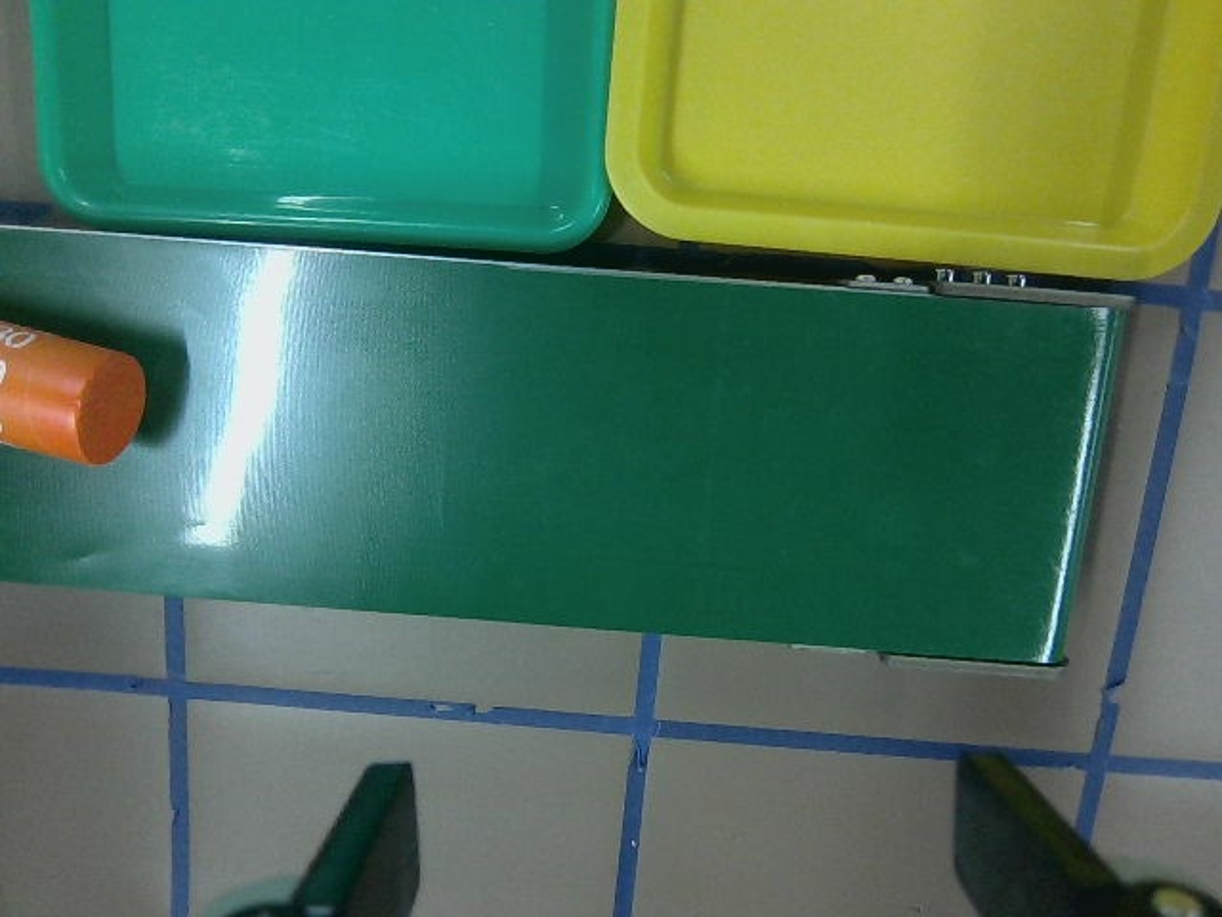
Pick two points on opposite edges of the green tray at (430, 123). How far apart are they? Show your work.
Physical size: about 24.7 cm
Edges: (39, 125), (602, 125)
Size in pixels = 602 - 39 = 563 px
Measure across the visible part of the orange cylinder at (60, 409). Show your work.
Physical size: about 4.4 cm
Edges: (49, 453), (78, 342)
Size in pixels = sqrt((78 - 49)^2 + (453 - 342)^2) = 115 px
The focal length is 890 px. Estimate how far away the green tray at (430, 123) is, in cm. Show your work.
Depth = focal length * physical size / size in pixels = 890 * 24.7 / 563 = 39.0 cm
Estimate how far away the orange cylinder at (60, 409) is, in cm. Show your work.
Depth = focal length * physical size / size in pixels = 890 * 4.4 / 115 = 34.1 cm
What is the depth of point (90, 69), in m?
0.395
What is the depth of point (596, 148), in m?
0.386
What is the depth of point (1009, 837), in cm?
12.5
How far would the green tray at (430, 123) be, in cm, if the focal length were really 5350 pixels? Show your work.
Depth = focal length * physical size / size in pixels = 5350 * 24.7 / 563 = 234.7 cm
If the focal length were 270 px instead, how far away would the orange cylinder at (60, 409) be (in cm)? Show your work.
Depth = focal length * physical size / size in pixels = 270 * 4.4 / 115 = 10.3 cm
